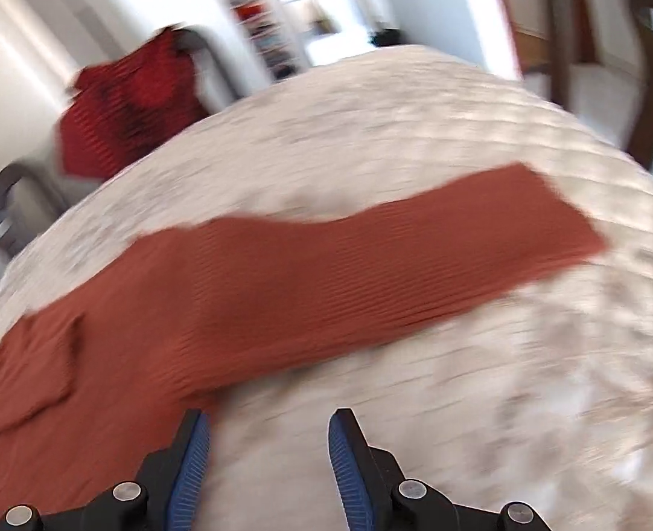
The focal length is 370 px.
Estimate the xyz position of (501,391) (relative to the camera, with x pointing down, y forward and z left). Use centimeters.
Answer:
(4.3, 12.1, -6.6)

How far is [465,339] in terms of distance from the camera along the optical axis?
0.141m

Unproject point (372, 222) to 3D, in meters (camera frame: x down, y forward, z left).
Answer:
(-0.022, 0.190, -0.024)

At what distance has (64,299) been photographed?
0.301 metres

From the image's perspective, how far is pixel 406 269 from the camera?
0.164 m

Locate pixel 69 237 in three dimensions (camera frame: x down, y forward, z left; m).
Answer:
(-0.056, 0.453, 0.372)

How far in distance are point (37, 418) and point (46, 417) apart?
16 mm

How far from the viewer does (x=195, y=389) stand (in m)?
0.144

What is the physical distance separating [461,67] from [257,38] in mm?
2973

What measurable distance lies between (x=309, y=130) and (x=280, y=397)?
0.871 ft

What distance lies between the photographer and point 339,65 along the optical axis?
0.479 metres

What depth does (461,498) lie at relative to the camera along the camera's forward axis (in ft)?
0.324

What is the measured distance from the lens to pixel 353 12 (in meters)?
3.560

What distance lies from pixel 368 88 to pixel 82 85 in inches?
27.93

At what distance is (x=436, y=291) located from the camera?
0.153 metres

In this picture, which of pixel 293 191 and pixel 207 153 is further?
pixel 207 153

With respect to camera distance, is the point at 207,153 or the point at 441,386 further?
the point at 207,153

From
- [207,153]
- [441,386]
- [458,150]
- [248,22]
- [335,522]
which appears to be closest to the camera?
[335,522]

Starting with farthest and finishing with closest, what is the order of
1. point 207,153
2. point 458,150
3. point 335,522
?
point 207,153
point 458,150
point 335,522

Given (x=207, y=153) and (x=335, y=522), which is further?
(x=207, y=153)

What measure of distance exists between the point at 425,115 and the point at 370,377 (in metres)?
0.229

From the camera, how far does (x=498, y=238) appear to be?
6.31 inches

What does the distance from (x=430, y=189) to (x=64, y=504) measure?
0.260m
